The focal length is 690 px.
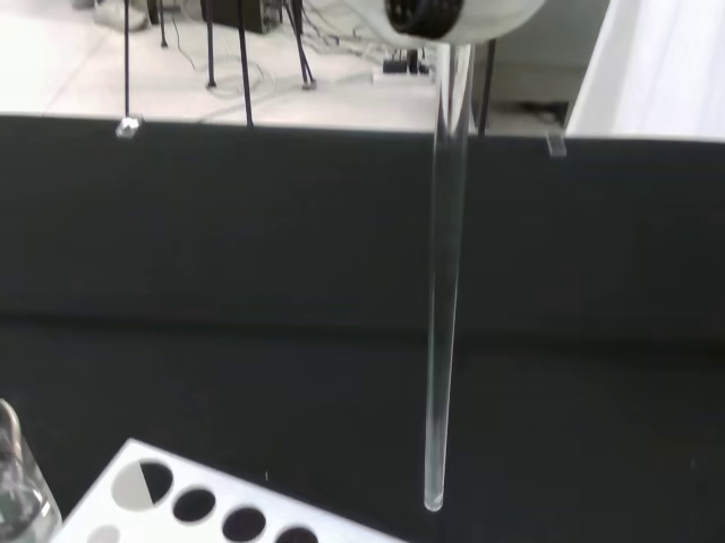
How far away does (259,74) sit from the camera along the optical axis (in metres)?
2.626

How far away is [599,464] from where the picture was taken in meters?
0.483

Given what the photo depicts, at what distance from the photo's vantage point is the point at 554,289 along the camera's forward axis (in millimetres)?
620

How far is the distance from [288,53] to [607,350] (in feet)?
8.057

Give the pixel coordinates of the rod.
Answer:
(442, 294)

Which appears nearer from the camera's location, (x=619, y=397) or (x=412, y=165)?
(x=619, y=397)

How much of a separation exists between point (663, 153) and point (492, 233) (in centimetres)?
27.2

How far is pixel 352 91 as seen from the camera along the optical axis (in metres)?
2.544

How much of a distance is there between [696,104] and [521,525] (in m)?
1.185

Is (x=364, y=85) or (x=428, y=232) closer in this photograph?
(x=428, y=232)

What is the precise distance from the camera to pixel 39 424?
0.493 meters

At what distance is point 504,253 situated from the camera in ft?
2.152

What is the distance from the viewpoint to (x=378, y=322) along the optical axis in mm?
580

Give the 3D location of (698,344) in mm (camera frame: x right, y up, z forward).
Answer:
(273, -59, 574)

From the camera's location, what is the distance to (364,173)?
2.481 ft

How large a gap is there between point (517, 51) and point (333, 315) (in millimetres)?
1823

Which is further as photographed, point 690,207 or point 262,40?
point 262,40

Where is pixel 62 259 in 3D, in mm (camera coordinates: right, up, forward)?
(-273, 12, 630)
